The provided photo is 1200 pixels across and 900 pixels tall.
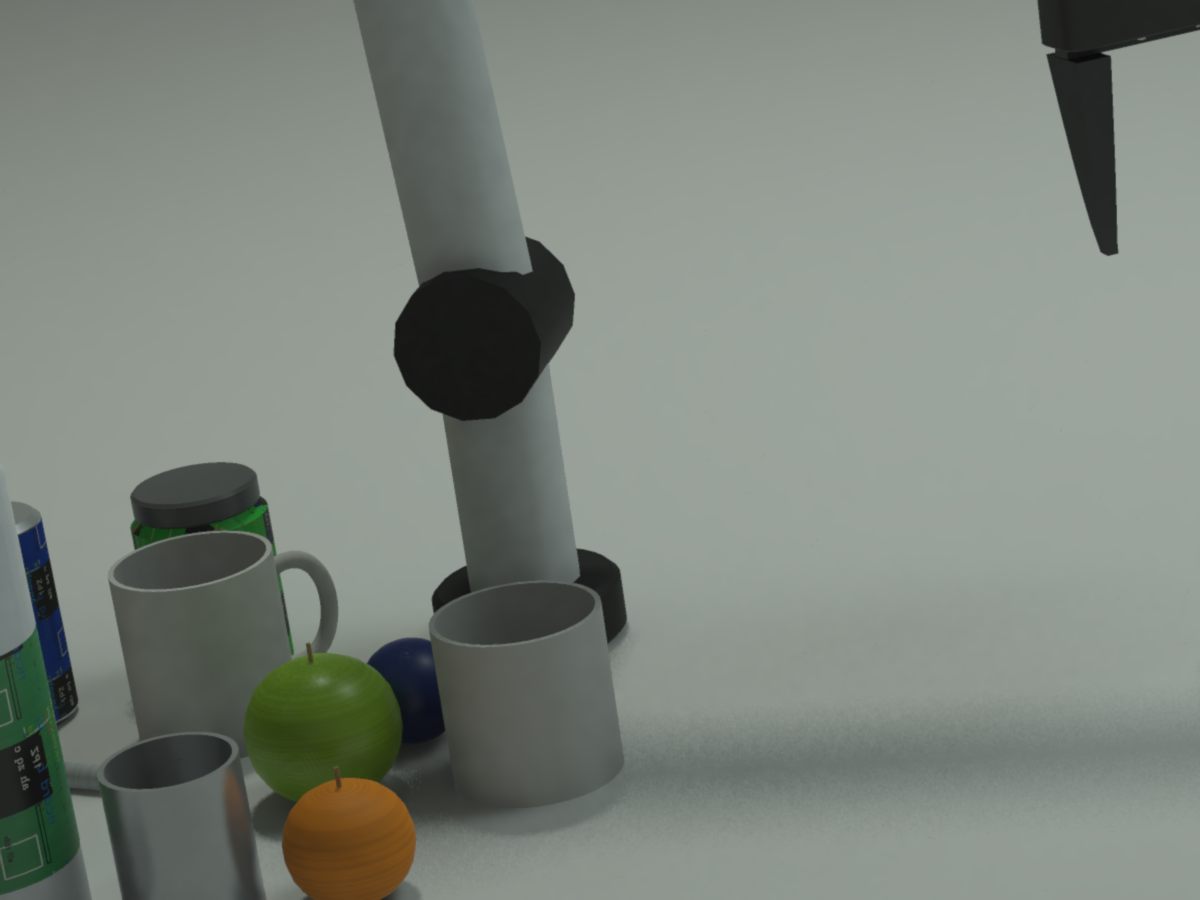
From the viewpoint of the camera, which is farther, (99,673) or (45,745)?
(99,673)

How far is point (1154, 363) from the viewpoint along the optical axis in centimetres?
221.8

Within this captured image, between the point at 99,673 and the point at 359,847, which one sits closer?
the point at 359,847

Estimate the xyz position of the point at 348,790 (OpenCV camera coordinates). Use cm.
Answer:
(-12.0, 16.3, 157.7)

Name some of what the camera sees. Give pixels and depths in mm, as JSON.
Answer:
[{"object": "mug", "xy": [527, 693], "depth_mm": 1654}]

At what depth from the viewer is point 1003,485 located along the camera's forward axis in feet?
6.66

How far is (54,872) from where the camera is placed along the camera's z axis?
1.58 metres

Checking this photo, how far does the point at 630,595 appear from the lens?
1.94 meters

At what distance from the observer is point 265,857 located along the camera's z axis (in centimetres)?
166.0

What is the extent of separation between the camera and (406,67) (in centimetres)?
176.5

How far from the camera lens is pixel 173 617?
5.765 ft

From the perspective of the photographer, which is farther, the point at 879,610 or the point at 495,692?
the point at 879,610

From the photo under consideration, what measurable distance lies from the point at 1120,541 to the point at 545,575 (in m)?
0.34

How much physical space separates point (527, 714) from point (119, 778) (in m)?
0.21

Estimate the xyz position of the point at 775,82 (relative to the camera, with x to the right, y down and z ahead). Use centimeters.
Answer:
(17.1, -35.7, 320.8)

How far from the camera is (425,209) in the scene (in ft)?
5.88

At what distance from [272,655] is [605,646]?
208mm

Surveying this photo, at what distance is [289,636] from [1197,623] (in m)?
0.51
